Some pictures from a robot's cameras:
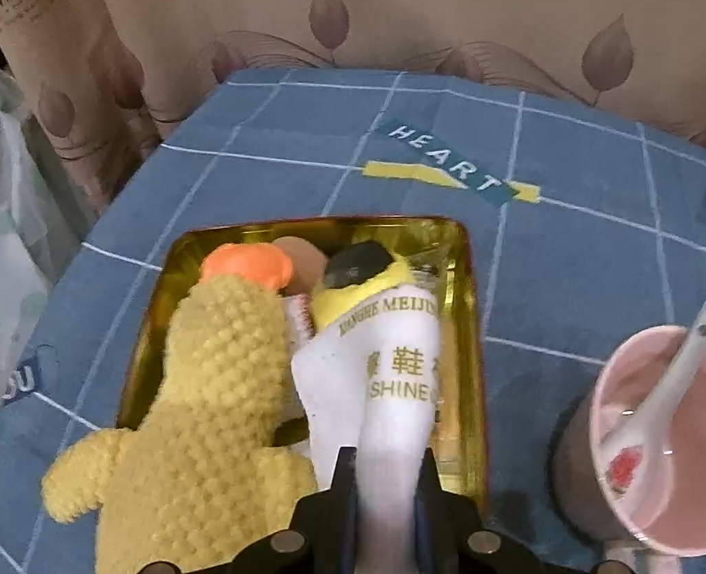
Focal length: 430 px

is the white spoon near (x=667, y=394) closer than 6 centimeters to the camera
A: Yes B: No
B: No
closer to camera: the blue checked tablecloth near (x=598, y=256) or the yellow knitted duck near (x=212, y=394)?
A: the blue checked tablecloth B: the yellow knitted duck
B: the yellow knitted duck
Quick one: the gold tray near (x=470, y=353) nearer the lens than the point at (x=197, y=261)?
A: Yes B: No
A: Yes
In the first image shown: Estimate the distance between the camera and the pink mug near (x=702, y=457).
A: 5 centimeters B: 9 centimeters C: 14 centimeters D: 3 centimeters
C: 14 centimeters
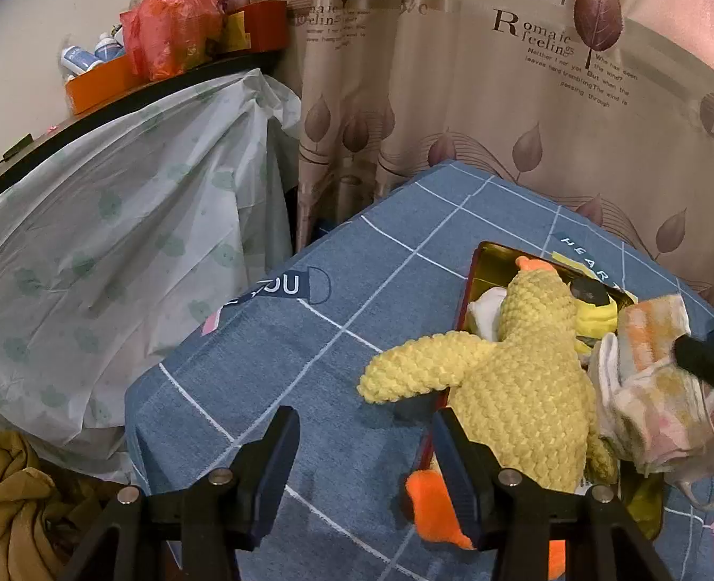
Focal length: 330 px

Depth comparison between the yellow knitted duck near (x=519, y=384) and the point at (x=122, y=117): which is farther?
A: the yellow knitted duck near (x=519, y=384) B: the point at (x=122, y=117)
B: the point at (x=122, y=117)
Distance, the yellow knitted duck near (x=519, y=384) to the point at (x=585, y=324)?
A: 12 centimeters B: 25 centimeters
A: 12 centimeters
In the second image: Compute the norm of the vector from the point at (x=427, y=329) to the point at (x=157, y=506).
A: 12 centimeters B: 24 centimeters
B: 24 centimeters
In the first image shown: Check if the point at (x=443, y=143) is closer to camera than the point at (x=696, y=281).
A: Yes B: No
B: No
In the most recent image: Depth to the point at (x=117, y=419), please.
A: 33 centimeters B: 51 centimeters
B: 51 centimeters
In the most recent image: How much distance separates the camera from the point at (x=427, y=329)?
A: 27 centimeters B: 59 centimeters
A: 27 centimeters
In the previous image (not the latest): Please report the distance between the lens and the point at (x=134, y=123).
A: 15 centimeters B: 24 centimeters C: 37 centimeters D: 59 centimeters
D: 59 centimeters
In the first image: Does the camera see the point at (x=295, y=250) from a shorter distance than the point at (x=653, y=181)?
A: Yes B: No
A: Yes
